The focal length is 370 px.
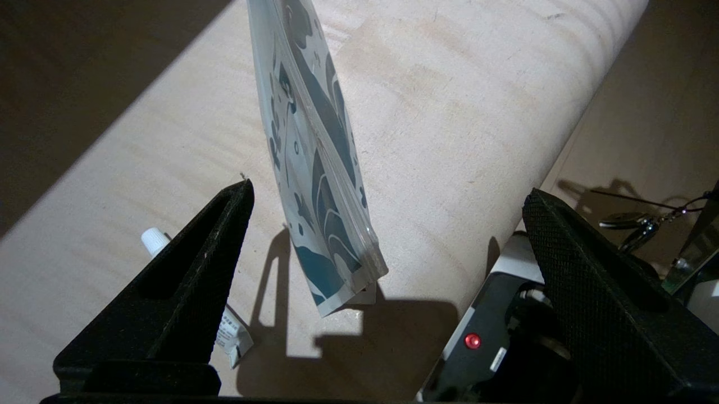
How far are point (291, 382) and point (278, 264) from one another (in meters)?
0.051

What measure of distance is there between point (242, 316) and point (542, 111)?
178 mm

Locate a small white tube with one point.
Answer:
(224, 331)

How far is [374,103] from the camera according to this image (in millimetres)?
190

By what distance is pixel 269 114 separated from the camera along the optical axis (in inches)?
7.40

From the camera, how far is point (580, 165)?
926 mm

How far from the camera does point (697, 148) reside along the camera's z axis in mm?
926

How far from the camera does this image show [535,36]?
19.7cm

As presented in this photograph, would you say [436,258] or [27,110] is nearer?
[436,258]

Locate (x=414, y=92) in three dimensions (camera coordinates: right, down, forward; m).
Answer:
(0.029, -0.061, 0.191)

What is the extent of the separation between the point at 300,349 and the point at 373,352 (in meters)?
0.031

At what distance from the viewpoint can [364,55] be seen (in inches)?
7.88

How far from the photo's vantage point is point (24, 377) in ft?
0.524

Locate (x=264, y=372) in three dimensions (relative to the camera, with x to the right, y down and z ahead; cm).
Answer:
(-4.0, 7.0, 15.5)

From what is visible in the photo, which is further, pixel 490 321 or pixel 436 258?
pixel 490 321

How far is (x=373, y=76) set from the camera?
0.196 meters

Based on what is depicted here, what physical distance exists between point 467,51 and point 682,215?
28.5 cm
